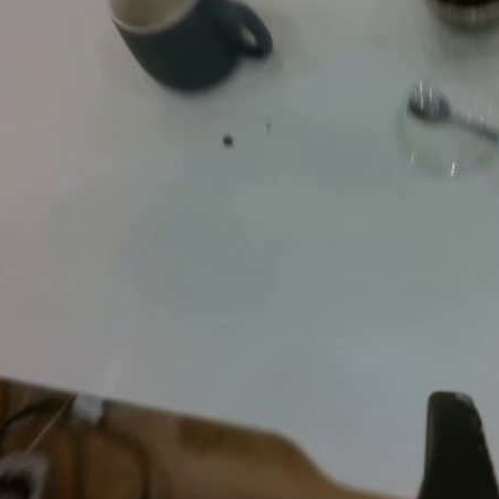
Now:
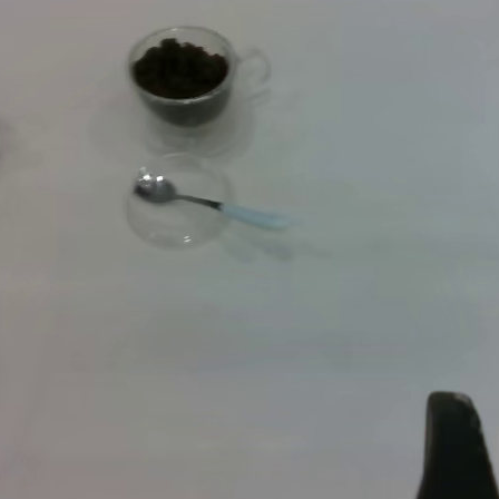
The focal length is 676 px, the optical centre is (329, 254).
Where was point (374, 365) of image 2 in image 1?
out of view
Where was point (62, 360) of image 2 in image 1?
[327, 277]
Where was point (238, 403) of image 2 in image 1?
[490, 352]
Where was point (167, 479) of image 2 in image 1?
[414, 411]
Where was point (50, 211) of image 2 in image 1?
[324, 121]
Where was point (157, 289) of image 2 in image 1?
[420, 218]
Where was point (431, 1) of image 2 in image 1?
out of view
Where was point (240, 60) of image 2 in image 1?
out of view
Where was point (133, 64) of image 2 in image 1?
out of view
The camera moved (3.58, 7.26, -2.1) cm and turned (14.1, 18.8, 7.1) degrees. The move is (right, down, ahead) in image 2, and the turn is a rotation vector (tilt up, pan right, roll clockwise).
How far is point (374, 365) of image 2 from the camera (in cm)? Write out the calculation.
In image 1: out of view, so can't triangulate
Depth: about 48.7 cm
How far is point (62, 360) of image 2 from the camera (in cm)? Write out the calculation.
In image 1: (327, 277)
Lens distortion: small
Corrected for the turn = (327, 277) rotated by (-14.1, -18.8, -7.1) degrees = (105, 471)
Parallax in y = 471 - 360 = 111 px
Pixels from centre = 471 - 254 = 217 px
Depth = (focal length * move down - pixels from centre * move ahead) / parallax = (676 * 7.26 - 217 * (-2.1)) / 111 = (4907.76 - (-455.7)) / 111 = 5363.46 / 111 = 48.3 cm
